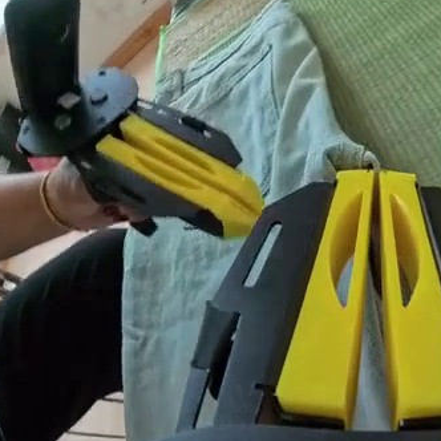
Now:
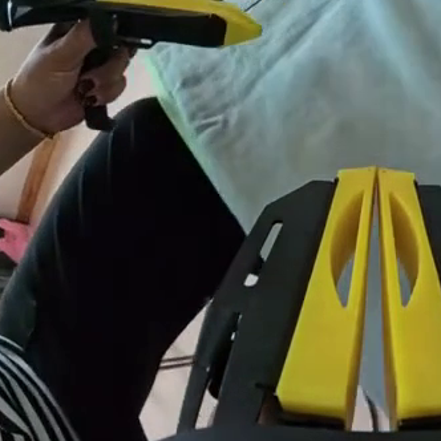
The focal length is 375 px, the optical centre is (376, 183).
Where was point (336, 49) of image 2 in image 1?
hidden
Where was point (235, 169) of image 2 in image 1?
[139, 393]
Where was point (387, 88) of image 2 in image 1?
hidden
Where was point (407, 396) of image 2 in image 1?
on the gripper
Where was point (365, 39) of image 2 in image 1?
hidden
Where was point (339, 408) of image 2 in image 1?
on the gripper
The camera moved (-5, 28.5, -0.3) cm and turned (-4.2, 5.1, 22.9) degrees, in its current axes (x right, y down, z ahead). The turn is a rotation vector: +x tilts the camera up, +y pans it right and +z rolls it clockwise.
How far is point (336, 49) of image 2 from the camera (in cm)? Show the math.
In image 1: hidden, so can't triangulate
Depth by eye: about 30.0 cm
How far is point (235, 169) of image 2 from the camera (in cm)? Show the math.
In image 1: (139, 393)
Lens distortion: too large to triangulate
Depth by eye: about 30.4 cm
